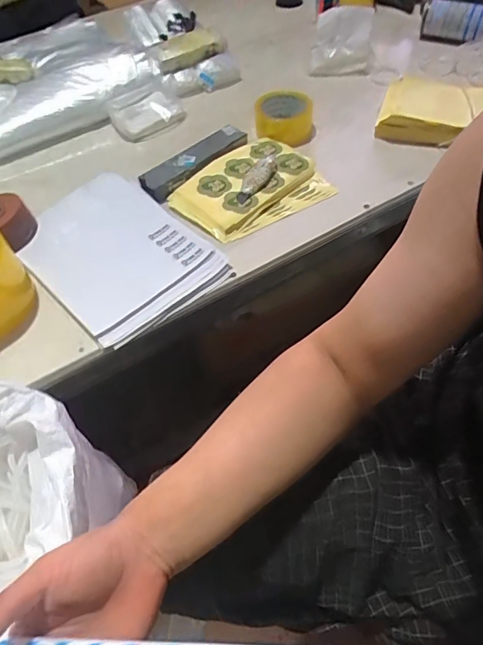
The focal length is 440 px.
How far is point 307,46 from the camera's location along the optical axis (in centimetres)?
104.7

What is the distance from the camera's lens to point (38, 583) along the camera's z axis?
28.4 centimetres

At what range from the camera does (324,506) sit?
0.425 m

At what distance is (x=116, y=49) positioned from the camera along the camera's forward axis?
2.822ft

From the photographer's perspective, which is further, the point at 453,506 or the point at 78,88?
the point at 78,88

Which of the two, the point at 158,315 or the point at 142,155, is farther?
the point at 142,155

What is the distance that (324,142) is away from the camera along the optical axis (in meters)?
0.778

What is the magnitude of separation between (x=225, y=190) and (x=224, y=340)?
35.2 cm

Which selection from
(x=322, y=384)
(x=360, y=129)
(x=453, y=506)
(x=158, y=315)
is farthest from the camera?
(x=360, y=129)

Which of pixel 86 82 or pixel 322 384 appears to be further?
pixel 86 82

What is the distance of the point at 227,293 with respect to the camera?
630mm

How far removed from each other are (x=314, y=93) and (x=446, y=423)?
734mm

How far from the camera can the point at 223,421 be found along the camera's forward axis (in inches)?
14.82

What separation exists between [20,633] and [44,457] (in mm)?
131

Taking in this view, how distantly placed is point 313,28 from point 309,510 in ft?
3.624

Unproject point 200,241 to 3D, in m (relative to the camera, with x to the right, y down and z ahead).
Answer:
(-0.059, -0.116, 0.634)

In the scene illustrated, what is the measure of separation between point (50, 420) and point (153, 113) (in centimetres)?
63.8

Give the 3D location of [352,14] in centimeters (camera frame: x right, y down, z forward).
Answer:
(22.8, -63.3, 90.9)

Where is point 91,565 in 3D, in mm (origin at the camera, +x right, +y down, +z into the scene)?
(-101, 163, 297)

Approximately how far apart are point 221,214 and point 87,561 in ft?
1.633

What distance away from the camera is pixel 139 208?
0.717 m

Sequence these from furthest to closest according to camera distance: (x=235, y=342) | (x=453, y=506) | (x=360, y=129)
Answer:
(x=235, y=342), (x=360, y=129), (x=453, y=506)

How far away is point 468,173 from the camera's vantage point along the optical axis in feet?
0.858
